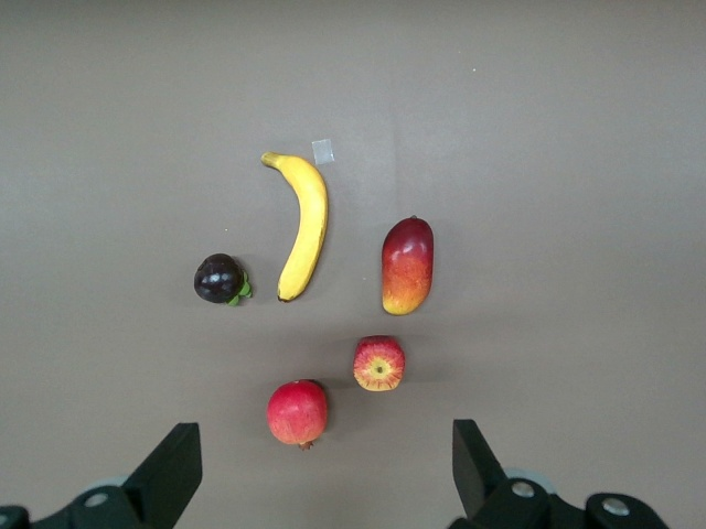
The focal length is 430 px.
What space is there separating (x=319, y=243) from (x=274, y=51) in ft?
0.82

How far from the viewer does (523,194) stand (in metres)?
0.55

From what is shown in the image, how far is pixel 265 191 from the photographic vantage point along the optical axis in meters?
0.56

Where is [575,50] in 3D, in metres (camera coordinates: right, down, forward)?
(0.271, -0.272, 0.524)

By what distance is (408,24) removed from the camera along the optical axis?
528 mm

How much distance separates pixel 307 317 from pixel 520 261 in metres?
0.29

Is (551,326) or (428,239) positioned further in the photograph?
(551,326)

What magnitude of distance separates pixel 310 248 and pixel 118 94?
0.32 metres

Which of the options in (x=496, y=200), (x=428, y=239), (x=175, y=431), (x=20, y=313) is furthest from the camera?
(x=20, y=313)

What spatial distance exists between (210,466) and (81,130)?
0.49 m

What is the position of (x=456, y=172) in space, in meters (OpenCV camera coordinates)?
(0.127, -0.124, 0.545)

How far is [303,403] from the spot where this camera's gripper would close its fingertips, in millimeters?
381

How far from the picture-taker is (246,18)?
535 millimetres

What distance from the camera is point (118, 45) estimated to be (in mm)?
544

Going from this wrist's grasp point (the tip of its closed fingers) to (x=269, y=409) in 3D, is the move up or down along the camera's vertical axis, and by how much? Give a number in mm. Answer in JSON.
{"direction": "down", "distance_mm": 113}

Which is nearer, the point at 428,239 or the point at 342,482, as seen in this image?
the point at 428,239

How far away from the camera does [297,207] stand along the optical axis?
55.7 centimetres

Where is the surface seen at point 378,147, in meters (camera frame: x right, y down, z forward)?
(0.029, -0.156, 0.546)

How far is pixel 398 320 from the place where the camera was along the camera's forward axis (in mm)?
568

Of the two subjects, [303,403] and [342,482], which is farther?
[342,482]

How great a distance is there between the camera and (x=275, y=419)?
1.725 feet

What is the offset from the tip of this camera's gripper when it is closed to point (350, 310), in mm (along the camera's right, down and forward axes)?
(2, -8, 404)

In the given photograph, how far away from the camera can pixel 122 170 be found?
0.56 metres

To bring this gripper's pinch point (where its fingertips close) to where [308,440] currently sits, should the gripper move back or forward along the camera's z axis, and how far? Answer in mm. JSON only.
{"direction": "forward", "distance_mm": 370}

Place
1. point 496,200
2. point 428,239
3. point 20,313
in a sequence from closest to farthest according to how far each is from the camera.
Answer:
point 428,239 < point 496,200 < point 20,313

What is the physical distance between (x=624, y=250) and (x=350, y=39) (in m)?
0.44

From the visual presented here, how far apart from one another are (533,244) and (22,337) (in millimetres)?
706
